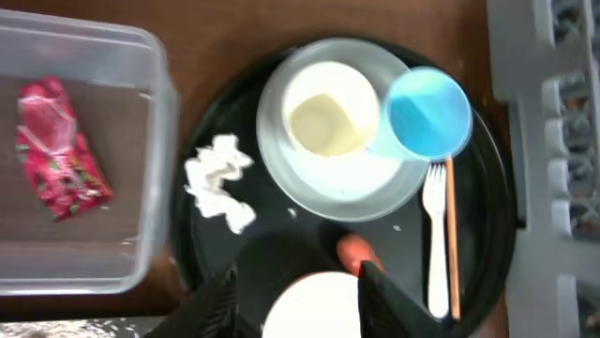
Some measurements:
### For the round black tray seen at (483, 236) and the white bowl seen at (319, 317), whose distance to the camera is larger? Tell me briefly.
The round black tray is further away.

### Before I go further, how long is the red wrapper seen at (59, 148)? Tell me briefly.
126mm end to end.

